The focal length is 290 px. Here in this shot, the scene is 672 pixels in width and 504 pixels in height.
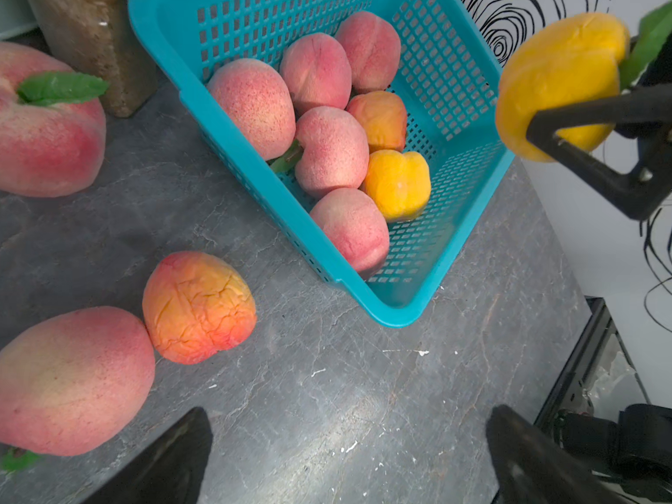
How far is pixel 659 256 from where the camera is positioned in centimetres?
48.2

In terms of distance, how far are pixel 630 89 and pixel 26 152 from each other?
335 mm

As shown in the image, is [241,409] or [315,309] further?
[315,309]

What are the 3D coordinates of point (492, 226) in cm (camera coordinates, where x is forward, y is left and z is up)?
(45.7, -25.2, 3.8)

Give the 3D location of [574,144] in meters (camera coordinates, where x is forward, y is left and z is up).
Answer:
(0.167, -0.141, 0.059)

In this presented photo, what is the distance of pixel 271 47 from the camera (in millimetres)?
280

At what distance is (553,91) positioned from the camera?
164 mm

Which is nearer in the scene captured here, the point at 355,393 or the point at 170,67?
the point at 170,67

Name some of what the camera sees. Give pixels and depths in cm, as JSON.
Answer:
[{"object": "green leaf", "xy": [649, 43], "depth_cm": 14.8}, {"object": "pink peach", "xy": [64, 382], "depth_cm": 14.8}]

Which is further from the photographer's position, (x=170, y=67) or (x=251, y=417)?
(x=251, y=417)

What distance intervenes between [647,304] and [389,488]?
59.2 centimetres

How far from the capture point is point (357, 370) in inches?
11.69

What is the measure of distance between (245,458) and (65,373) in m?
0.14

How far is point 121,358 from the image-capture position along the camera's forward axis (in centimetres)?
16.7

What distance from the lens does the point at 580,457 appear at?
37.2 centimetres

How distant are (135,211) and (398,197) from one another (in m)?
0.23

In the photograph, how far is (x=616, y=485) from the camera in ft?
1.26

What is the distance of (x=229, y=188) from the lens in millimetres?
278
